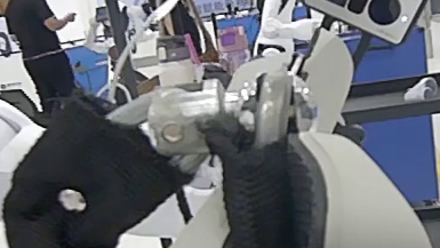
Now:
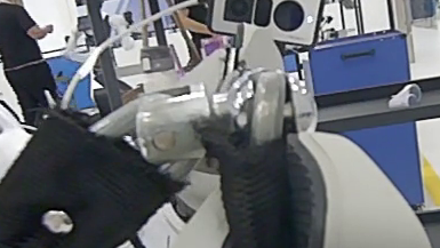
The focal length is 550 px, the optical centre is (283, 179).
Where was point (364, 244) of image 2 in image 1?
moved
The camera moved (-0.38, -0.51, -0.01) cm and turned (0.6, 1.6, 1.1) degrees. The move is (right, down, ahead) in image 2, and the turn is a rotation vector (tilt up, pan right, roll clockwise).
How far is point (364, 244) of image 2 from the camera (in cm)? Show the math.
Match in image 1: it moved, so can't triangulate
Depth by eye ~ 11.5 cm
